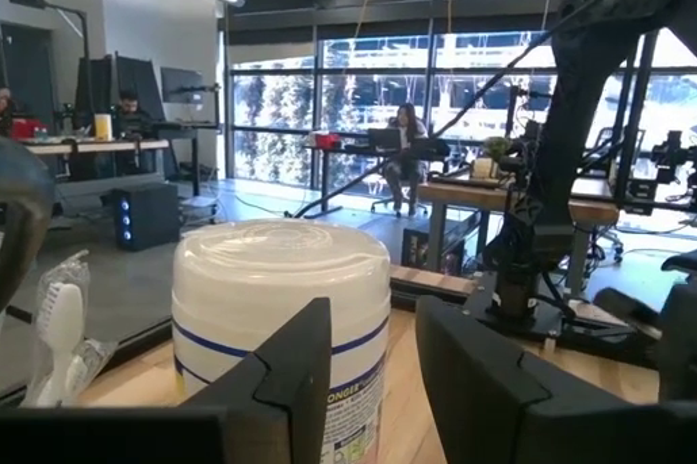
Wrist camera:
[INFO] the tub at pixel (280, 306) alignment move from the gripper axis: 1.3 inches left / 1.3 inches down
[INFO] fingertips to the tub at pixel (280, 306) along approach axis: 2.2 inches
